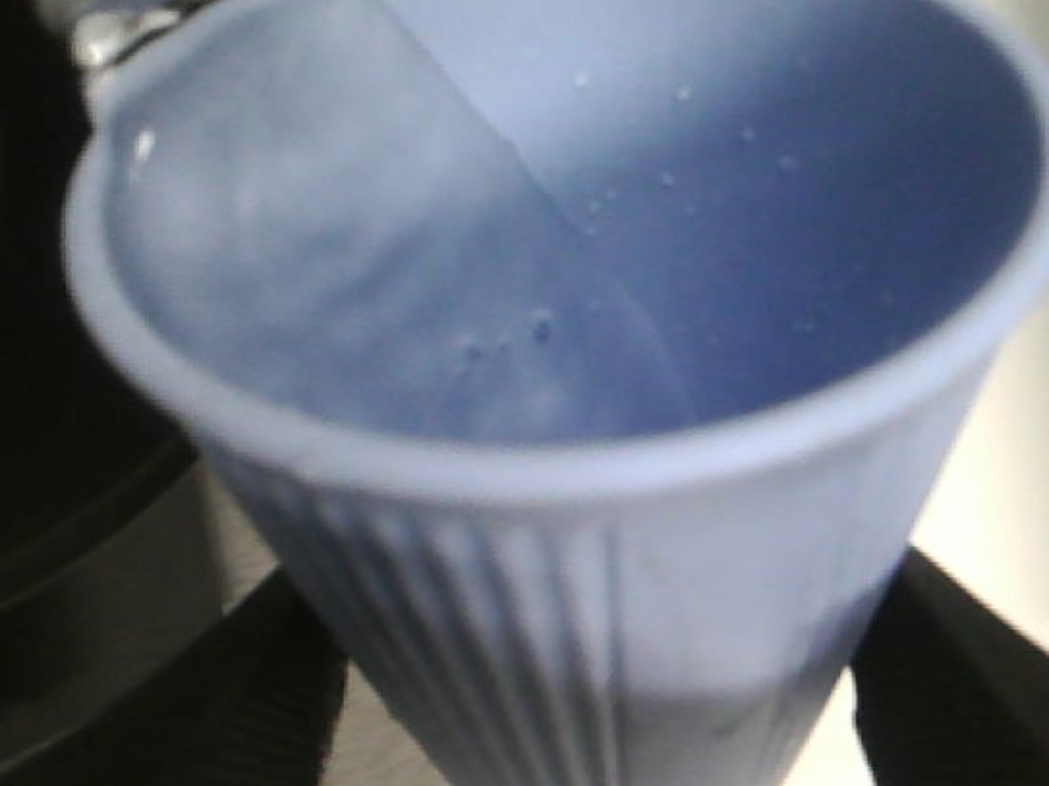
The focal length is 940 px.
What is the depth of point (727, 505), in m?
0.060
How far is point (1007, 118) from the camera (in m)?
0.081
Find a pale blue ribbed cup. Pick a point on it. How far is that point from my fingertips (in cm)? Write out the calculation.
Where the fingertips would meet: at (613, 613), depth ≈ 11.7 cm
Pale blue ribbed cup: at (561, 568), depth ≈ 6.2 cm
Forward = object depth - fingertip depth = 6.2 - 11.7 = -5.5 cm
Right of the fingertips ≈ -0.4 cm
Down from the fingertips ≈ -1.8 cm
Straight-line distance = √(forward² + right² + down²) = √((-5.5)² + (-0.4)² + (-1.8)²) = 5.8 cm
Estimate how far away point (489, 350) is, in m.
0.131
